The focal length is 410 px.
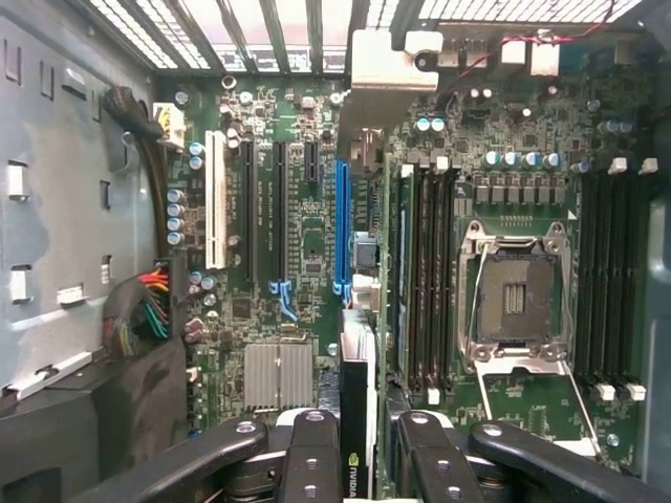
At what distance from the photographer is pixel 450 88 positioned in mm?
262

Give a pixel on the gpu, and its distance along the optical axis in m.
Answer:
(358, 420), 0.122 m

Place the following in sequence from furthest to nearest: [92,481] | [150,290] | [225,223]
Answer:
[225,223] → [150,290] → [92,481]

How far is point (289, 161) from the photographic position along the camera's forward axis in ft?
0.882

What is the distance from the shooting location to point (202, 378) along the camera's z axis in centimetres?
27.6

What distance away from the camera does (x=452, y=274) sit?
0.271m

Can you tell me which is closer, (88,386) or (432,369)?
(88,386)

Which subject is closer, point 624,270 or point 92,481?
point 92,481

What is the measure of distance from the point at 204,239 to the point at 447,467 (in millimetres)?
223

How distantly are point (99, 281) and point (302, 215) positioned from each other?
124mm

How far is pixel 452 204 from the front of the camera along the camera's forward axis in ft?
0.873

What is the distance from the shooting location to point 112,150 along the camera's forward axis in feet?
0.709

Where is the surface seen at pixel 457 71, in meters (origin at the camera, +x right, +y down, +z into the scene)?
(0.077, -0.116, 0.257)

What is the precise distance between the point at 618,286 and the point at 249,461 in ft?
0.920

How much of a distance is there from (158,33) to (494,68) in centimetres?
19.1

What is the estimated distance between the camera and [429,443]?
0.091m

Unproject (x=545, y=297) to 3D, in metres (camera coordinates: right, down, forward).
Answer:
(0.141, 0.027, 0.275)

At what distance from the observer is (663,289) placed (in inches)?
10.47
